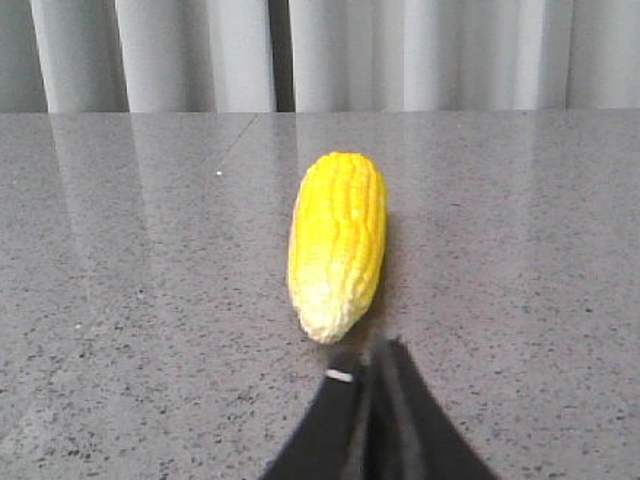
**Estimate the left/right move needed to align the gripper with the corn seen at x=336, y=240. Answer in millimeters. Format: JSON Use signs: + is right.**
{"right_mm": -16}

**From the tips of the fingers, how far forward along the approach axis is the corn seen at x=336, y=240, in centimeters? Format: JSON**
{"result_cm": 20.7}

